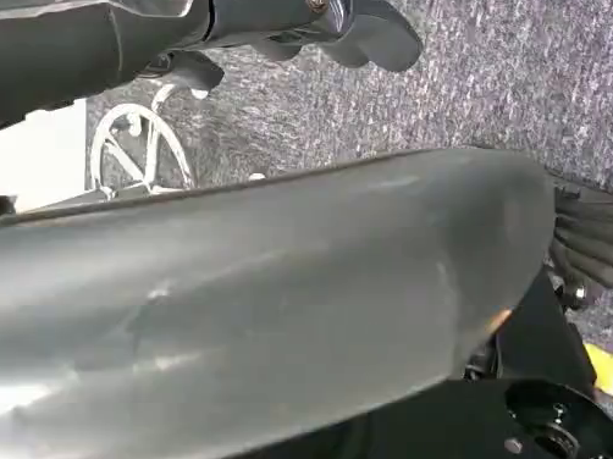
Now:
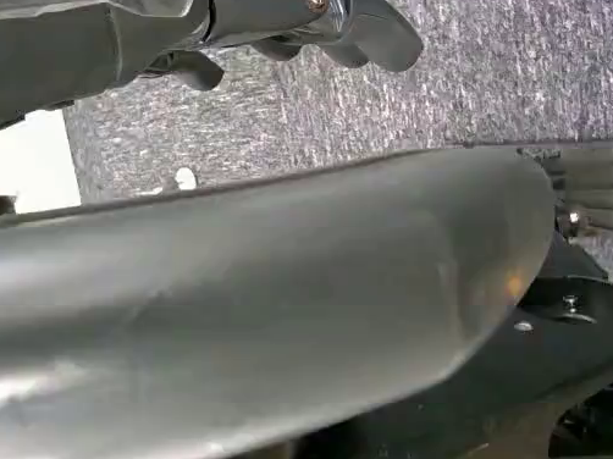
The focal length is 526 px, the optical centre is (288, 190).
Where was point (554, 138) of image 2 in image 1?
[581, 177]
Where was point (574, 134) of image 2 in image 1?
[601, 180]
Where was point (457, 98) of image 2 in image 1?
[500, 102]
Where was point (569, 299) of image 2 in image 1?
[559, 409]
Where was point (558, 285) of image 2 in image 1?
[552, 388]
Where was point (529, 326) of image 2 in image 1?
[518, 447]
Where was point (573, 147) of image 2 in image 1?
[595, 193]
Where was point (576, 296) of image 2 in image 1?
[566, 406]
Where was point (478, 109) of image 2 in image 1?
[517, 120]
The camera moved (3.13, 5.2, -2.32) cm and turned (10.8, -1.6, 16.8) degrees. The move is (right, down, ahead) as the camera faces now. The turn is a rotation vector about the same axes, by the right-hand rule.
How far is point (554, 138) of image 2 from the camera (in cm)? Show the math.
Same point in image 1: (581, 177)
Lens distortion: small
Without the rotation = (581, 177) rotated by (-10.8, 1.6, -16.8) degrees = (598, 188)
Shift in y = 188 - 138 = 50 px
Pixels from centre = 188 - 190 = -2 px
Depth = (focal length × move down - pixels from centre × move ahead) / shift = (526 × 5.2 - (-2) × (-2.32)) / 50 = (2735.2 - 4.64) / 50 = 2730.56 / 50 = 54.6 cm
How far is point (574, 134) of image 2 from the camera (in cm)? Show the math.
Same point in image 1: (601, 180)
Lens distortion: small
Without the rotation = (601, 180) rotated by (-10.8, 1.6, -16.8) degrees = (618, 185)
Shift in y = 185 - 134 = 51 px
Pixels from centre = 185 - 190 = -5 px
Depth = (focal length × move down - pixels from centre × move ahead) / shift = (526 × 5.2 - (-5) × (-2.32)) / 51 = (2735.2 - 11.6) / 51 = 2723.6 / 51 = 53.4 cm
